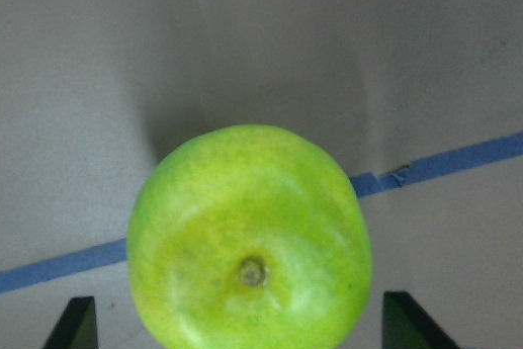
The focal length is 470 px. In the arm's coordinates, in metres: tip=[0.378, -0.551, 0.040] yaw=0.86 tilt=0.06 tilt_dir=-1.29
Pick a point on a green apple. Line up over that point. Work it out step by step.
Green apple: at (250, 259)
Where the gripper would land: (235, 304)
Error right in the picture ≈ 0.004 m
Error up in the picture ≈ 0.025 m
Picture right, in the arm's axes = (cos(yaw), sin(yaw)) = (cos(0.86), sin(0.86)) = (0.652, 0.758)
Picture up, in the arm's axes = (-sin(yaw), cos(yaw)) = (-0.758, 0.652)
Move = error right · picture right + error up · picture up = 0.004 · (0.652, 0.758) + 0.025 · (-0.758, 0.652) = (-0.016, 0.019) m
New position = tip + move = (0.378, -0.551) + (-0.016, 0.019) = (0.362, -0.532) m
Distance to move = √((-0.016)² + 0.019²) = 0.025 m
Already lined up (within 0.02 m)? 0.025 ≥ 0.02, so no
